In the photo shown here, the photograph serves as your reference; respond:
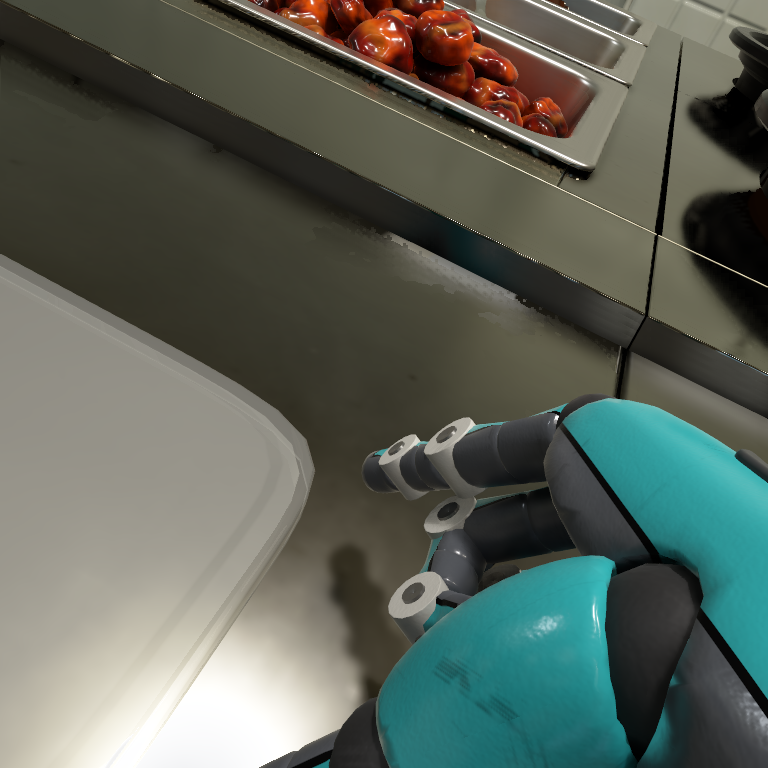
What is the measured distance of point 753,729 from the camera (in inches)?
1.66

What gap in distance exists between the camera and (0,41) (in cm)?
29.7

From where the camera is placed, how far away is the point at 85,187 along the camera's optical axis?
23.1 cm

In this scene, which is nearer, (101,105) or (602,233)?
(101,105)

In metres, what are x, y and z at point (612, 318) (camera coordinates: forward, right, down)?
(0.266, 0.094, -0.027)

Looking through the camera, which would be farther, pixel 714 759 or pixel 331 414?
pixel 331 414

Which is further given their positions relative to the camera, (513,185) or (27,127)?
(513,185)

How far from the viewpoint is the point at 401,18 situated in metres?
0.43

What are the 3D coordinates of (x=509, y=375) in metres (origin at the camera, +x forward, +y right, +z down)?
(0.227, 0.044, -0.003)

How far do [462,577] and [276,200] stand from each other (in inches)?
8.06

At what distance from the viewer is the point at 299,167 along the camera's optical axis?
28.1 cm

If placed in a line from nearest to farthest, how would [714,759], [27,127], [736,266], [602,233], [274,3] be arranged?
[714,759] < [27,127] < [602,233] < [736,266] < [274,3]

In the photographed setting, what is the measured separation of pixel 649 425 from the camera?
74mm

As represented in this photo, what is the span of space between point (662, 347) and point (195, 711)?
0.22m

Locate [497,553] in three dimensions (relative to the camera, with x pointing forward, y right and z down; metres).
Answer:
(0.107, 0.019, 0.028)

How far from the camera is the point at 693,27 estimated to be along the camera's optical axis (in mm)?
1470

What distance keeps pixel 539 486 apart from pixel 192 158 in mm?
196

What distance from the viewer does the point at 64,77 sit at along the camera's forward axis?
0.29 meters

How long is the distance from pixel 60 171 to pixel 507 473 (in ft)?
0.69

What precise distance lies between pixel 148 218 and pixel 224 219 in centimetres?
2.8

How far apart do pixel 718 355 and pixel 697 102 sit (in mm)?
500

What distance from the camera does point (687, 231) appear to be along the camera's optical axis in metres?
0.35

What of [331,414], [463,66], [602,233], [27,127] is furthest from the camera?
[463,66]
